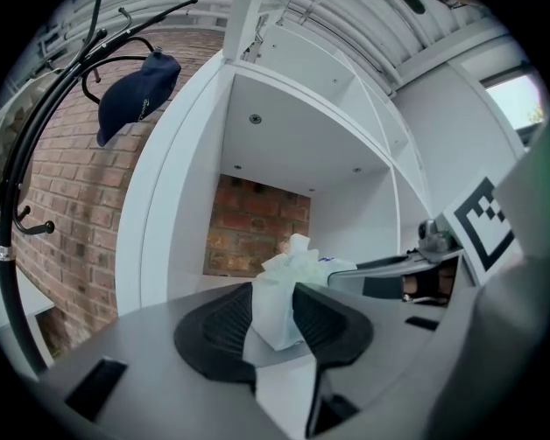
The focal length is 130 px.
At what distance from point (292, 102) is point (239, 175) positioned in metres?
0.20

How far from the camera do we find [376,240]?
0.621 ft

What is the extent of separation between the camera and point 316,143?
16.5 centimetres

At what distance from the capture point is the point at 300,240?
0.561ft

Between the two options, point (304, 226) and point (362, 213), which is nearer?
point (362, 213)

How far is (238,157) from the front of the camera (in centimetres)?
21.9

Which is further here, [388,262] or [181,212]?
[388,262]

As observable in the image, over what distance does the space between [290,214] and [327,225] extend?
0.16m

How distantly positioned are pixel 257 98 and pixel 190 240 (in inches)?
6.04

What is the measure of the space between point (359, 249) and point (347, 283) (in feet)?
0.39

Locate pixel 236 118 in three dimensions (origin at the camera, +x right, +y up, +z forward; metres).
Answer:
(-0.046, 0.123, 0.133)

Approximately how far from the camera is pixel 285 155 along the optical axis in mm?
202

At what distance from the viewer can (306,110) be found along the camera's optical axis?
0.12 m

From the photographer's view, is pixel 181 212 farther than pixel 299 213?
No

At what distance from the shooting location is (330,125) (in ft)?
0.42

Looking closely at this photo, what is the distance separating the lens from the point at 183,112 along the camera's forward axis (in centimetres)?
5.9

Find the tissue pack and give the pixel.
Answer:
[296,270]

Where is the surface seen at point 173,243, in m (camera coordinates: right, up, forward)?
(-0.054, -0.013, 0.060)
